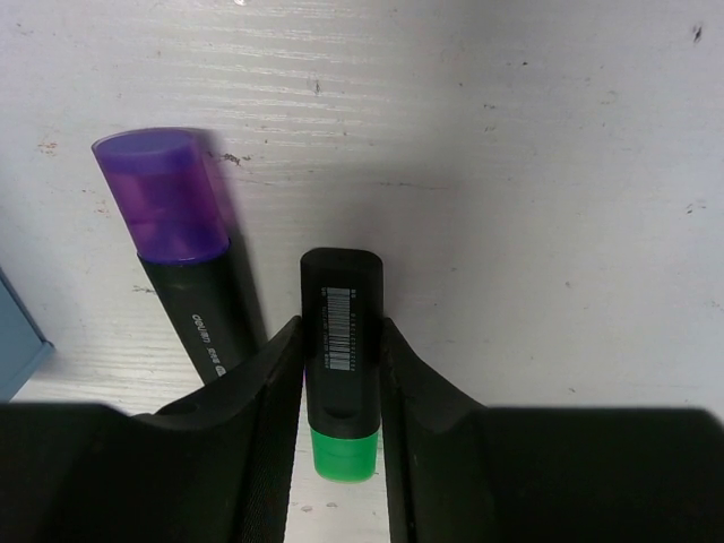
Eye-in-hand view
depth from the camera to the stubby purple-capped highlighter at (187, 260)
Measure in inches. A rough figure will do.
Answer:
I'd estimate 5 inches.
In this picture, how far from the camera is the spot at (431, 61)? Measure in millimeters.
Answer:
Looks like 99 millimeters.
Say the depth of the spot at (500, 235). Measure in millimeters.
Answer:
The camera is 124 millimeters from the spot at (500, 235).
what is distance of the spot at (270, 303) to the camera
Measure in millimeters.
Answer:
147 millimeters, roughly.
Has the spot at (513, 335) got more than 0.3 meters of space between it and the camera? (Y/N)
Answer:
N
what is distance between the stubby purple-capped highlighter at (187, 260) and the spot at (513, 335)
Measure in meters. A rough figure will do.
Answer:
Looks like 0.10 meters.
